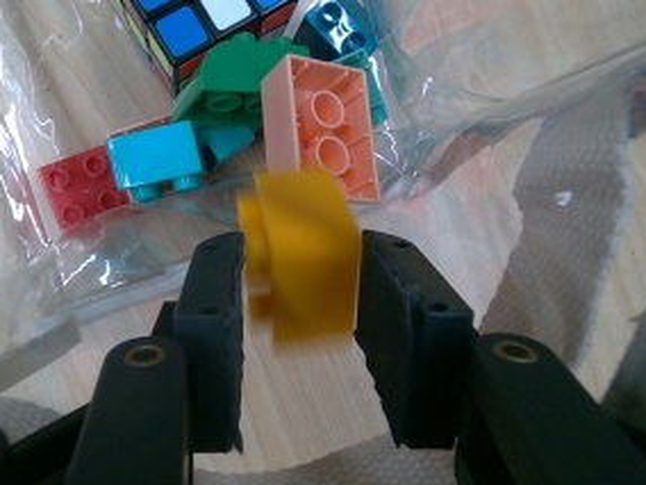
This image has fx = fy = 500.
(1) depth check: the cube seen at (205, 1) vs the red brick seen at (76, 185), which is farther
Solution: The red brick
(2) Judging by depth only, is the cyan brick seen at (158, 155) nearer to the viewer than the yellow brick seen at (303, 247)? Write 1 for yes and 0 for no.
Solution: 0
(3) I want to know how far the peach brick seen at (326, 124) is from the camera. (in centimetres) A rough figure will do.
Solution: Approximately 16 centimetres
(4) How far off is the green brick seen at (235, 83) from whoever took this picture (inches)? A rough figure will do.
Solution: Approximately 7 inches
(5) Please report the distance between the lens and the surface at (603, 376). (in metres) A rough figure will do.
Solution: Approximately 0.29 metres
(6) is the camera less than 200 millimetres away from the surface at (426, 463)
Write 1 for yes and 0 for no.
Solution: 1
